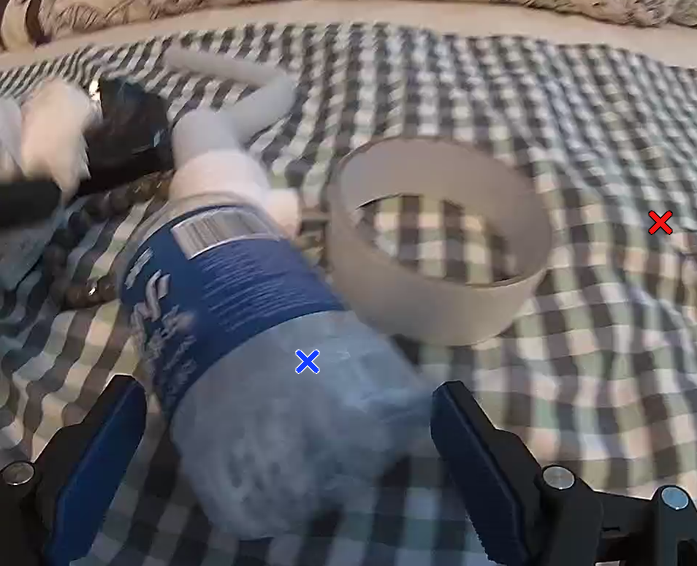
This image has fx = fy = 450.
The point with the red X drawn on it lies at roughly 18.2 centimeters from the camera.
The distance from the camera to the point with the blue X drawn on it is 9.1 centimeters.
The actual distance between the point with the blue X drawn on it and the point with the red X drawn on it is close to 19.1 centimeters.
